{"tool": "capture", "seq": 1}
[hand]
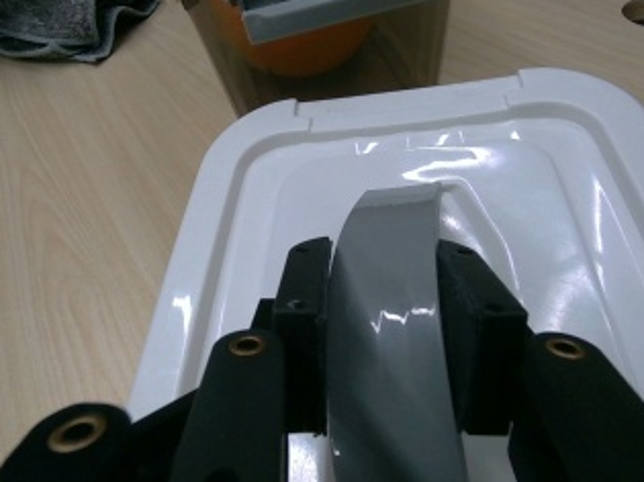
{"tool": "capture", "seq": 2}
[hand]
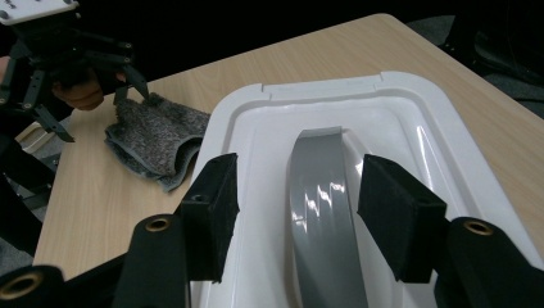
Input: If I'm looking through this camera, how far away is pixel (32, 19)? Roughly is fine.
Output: 265 millimetres
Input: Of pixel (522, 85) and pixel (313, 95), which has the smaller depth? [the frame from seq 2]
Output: pixel (313, 95)
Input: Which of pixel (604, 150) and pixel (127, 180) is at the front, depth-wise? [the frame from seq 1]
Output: pixel (604, 150)
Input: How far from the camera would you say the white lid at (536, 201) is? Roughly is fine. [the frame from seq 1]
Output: 132 millimetres
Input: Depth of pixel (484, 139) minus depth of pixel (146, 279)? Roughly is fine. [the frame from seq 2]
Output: 273 millimetres
